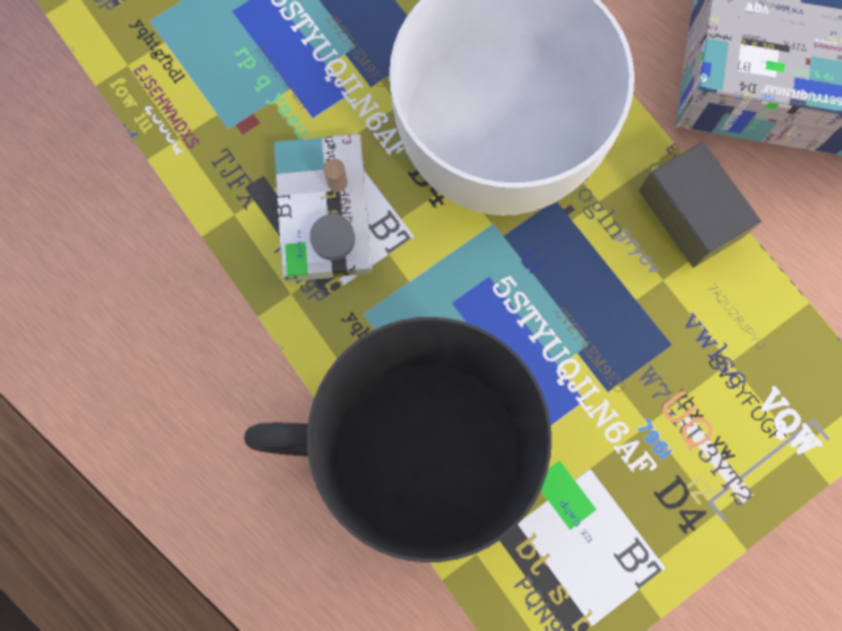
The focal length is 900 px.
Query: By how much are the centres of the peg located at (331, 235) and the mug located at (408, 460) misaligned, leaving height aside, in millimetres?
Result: 117
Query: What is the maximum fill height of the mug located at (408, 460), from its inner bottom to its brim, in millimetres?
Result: 86
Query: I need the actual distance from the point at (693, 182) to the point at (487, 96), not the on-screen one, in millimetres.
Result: 117
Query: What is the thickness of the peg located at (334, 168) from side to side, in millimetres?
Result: 11
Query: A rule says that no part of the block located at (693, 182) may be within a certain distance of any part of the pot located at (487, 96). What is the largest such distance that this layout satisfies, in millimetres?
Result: 23
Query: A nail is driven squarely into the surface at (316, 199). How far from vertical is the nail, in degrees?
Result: 0
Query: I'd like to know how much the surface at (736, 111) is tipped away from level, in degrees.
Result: 90
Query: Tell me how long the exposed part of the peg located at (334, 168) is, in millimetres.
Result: 19
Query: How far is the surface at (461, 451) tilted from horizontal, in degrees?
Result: 0
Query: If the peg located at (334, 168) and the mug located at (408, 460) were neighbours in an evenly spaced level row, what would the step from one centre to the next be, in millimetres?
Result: 145
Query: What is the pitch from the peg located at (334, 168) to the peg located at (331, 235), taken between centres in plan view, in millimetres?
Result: 31
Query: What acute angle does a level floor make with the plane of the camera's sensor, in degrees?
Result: 13
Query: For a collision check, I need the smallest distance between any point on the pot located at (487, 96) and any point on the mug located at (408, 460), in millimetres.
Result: 74
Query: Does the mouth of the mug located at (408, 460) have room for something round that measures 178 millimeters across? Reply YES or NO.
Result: NO.
